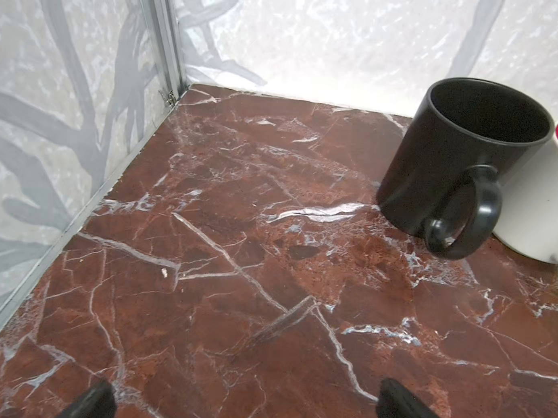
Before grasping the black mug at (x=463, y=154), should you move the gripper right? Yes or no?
Yes.
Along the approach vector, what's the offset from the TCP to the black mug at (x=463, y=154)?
Approximately 12.7 cm.
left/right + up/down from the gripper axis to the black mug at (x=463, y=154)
15.1 cm right, then 5.4 cm up.
